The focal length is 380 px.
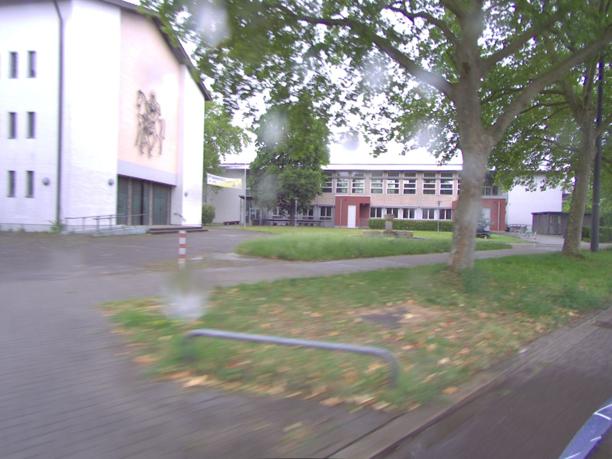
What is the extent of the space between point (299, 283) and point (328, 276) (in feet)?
3.97

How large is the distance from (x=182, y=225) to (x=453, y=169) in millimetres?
37906

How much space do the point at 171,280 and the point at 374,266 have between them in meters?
5.54

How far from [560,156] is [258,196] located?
30.8 m

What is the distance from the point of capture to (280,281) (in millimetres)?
7649

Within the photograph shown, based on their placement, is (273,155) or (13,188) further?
(273,155)

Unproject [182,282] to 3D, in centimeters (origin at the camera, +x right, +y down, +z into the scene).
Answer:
(-245, 101, 750)

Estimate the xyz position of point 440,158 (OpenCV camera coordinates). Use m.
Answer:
(7.63, -3.87, 21.60)

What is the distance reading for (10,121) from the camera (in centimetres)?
1977

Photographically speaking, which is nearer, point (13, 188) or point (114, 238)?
point (114, 238)

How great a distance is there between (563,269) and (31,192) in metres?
23.7

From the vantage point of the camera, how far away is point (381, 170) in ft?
177

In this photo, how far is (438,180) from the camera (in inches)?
2073

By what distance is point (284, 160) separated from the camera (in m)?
45.1

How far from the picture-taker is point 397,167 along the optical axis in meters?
52.8

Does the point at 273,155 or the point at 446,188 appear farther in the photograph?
the point at 446,188

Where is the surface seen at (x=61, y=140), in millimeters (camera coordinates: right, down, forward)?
(-12459, -4339, 19122)

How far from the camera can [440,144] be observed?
18.3m

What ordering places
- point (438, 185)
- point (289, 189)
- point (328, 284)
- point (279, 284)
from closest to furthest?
1. point (279, 284)
2. point (328, 284)
3. point (289, 189)
4. point (438, 185)

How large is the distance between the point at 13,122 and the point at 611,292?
84.9ft

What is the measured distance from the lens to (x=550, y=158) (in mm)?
28676

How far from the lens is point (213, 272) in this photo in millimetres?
8959

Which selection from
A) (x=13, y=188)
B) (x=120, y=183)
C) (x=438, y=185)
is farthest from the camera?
(x=438, y=185)
